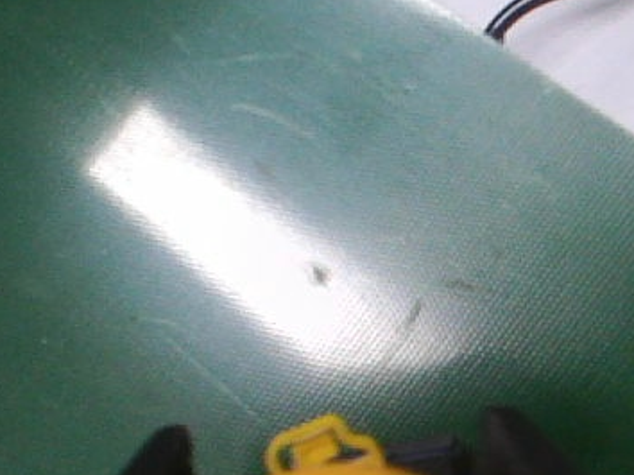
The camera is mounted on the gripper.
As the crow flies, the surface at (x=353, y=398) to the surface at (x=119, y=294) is 4.9 centimetres.
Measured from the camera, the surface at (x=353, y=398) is 15.9 centimetres away.
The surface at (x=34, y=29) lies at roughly 18.1 centimetres from the camera.
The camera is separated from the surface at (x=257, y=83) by 17.3 centimetres.
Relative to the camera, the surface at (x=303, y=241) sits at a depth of 16.6 centimetres.
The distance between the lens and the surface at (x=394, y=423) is 15.8 centimetres.
